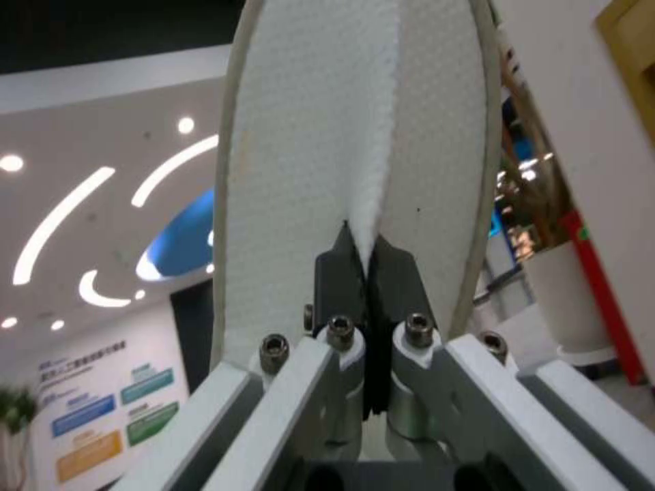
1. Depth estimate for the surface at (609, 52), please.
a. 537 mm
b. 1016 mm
b.
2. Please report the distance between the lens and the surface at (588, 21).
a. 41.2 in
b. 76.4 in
a.
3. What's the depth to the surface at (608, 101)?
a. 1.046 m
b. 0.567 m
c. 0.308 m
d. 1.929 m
a.
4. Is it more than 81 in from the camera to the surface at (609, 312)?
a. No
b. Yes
a.
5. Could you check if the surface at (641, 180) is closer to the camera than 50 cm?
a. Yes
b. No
b.
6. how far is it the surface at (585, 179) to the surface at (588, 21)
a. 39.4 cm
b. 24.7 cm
a.
